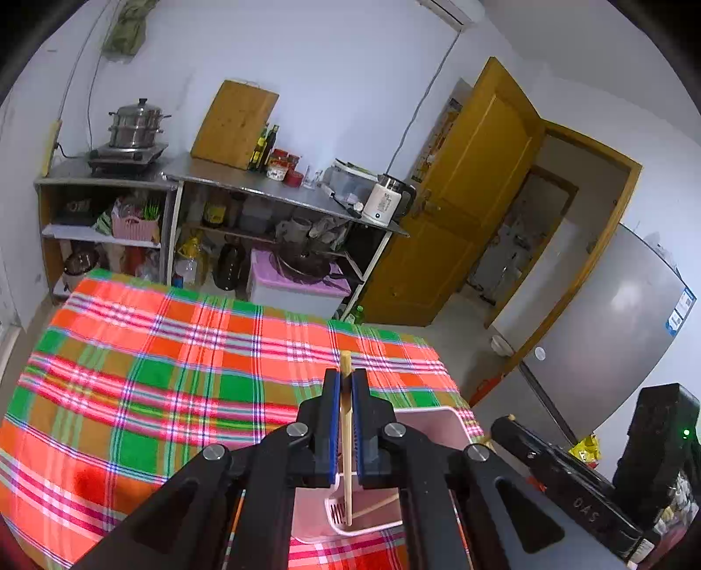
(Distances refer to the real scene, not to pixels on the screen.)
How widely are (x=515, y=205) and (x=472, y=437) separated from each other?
3.55 meters

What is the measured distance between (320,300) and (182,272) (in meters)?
0.75

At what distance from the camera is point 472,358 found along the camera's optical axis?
218.0cm

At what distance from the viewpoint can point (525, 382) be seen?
0.95m

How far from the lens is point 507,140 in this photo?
1.25m

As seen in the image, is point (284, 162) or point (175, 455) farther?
point (284, 162)

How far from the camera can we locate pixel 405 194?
4.033ft

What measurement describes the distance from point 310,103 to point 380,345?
1.34 m

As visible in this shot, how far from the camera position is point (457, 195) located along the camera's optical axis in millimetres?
1439

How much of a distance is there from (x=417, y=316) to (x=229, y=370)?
1.92 metres

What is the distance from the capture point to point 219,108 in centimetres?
96.1

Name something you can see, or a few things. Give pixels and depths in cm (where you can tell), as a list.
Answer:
- wooden door (460,206): 150.6 cm
- wooden chopstick (347,465)
- kettle (388,202): 120.6 cm
- pink plastic utensil holder (443,421): 25.0 cm
- steamer pot (138,127)
- grey fridge (614,333)

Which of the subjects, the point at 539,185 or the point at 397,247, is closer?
the point at 397,247

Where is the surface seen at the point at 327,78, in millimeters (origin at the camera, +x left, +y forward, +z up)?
(108, 1060, 1231)

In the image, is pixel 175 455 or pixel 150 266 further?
pixel 150 266

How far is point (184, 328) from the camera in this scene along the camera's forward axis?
1.168 feet

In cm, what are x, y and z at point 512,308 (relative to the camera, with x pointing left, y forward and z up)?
(-186.9, 264.7, -2.5)

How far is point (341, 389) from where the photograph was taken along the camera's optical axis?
0.12m
